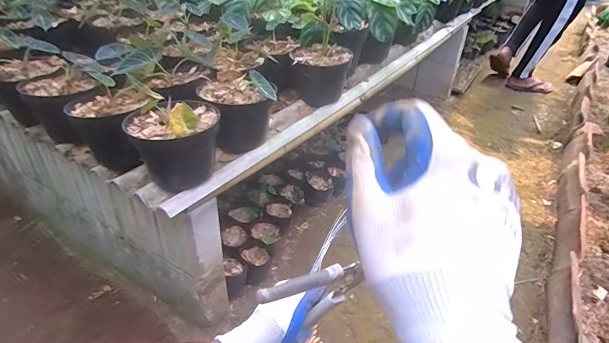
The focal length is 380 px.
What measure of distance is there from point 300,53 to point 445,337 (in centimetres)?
96.5

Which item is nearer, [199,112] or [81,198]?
[199,112]

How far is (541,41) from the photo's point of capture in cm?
192.9

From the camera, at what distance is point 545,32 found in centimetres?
190.6

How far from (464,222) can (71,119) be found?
769 millimetres

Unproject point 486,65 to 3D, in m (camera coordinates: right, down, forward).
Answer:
(1.099, -0.639, 2.280)

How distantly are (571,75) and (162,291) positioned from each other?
2388 millimetres

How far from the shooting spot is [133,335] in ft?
3.176

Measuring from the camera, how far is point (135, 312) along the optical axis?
39.35 inches

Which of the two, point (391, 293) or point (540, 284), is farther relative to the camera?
point (540, 284)

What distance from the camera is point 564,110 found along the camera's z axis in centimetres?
189.9

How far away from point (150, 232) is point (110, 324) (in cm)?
28.2

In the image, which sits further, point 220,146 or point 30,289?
point 30,289

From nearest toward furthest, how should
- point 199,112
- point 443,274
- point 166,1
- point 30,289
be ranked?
1. point 443,274
2. point 199,112
3. point 30,289
4. point 166,1

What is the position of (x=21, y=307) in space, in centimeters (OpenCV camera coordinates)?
(-74.8, 35.8, 100.9)

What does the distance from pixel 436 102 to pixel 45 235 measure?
70.32 inches

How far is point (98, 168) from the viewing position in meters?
0.813

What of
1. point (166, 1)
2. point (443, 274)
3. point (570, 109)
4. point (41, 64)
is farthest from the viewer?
point (570, 109)

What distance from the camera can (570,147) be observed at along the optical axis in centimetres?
155.4

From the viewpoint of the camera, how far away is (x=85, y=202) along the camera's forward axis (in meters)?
1.026

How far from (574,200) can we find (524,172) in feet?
0.902

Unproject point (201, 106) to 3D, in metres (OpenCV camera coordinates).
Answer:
(-0.209, -0.133, 0.774)

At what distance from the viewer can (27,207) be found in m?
1.266
